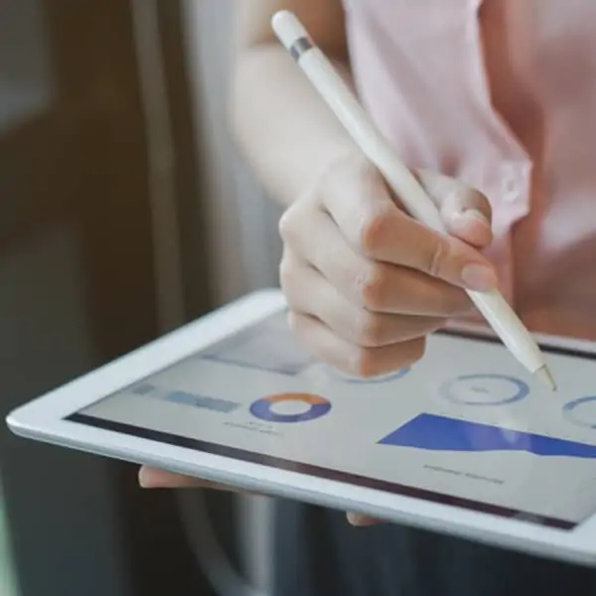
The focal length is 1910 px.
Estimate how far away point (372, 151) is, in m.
0.681
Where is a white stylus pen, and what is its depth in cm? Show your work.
Pixel: (400, 181)
Edge pixels: (275, 14), (552, 386)
Span in pixels = √((552 − 275)² + (386 − 14)²) = 464 px
True span ≈ 16.5 cm
Depth = focal length × true span ÷ span in pixels = 1910 × 16.5 ÷ 464 = 67.9 cm
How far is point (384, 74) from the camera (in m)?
0.766
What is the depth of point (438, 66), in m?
0.743
